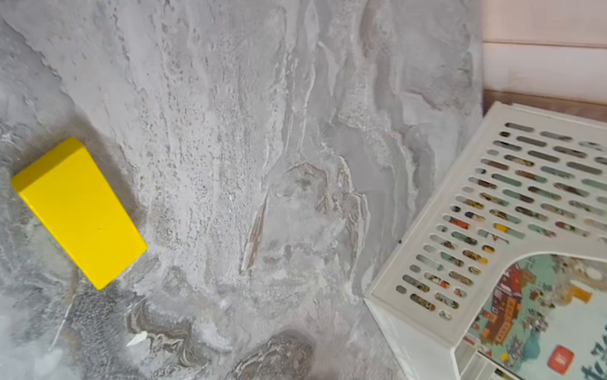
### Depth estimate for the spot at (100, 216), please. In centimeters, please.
Approximately 16.2 cm.

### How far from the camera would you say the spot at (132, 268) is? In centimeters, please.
Approximately 20.2 cm.

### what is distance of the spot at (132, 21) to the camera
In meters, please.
Approximately 0.162 m.

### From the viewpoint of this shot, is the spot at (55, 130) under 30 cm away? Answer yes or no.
Yes.

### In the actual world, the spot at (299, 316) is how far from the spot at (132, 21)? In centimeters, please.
Approximately 25.5 cm.

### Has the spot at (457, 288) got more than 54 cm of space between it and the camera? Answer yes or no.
No.

